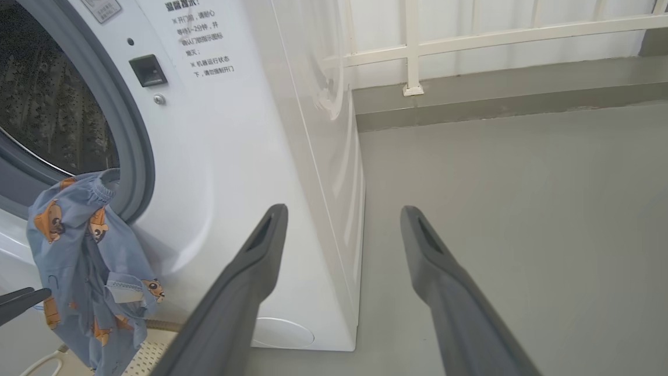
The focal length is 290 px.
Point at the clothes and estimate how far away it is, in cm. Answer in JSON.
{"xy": [84, 260], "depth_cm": 31.7}
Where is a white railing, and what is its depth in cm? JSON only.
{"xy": [488, 40], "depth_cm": 85.6}
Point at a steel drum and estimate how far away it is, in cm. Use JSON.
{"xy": [20, 85], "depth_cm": 43.5}
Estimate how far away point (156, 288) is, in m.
0.33
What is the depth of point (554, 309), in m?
0.42
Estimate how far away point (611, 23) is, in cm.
80.5
